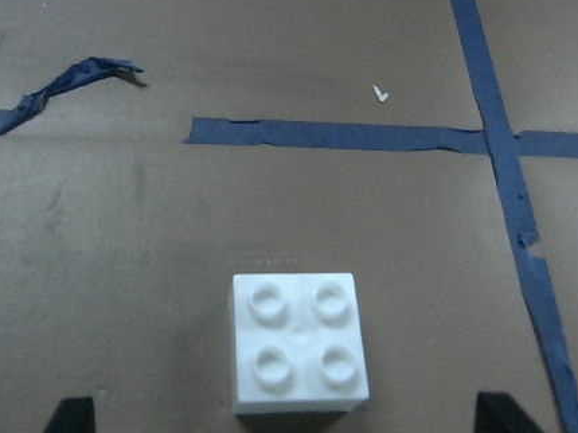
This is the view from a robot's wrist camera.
Q: Is the spot at pixel [233, 428] nearer to the point the photo was taken from than the spot at pixel [559, 174]? Return a boolean.
A: True
Q: The spot at pixel [23, 136] is how far from the camera? Give it in cm.
A: 19.2
Q: Estimate depth: the spot at pixel [284, 63]. Give it in cm.
A: 21.9
Q: How far does the camera sit from the spot at pixel [231, 94]? Give it in cm.
A: 21.1
Q: In this picture, how far from the camera is the spot at pixel [198, 396]? Give it in cm.
A: 16.7
Q: Range to the spot at pixel [227, 303]? Give it in cm.
A: 17.9
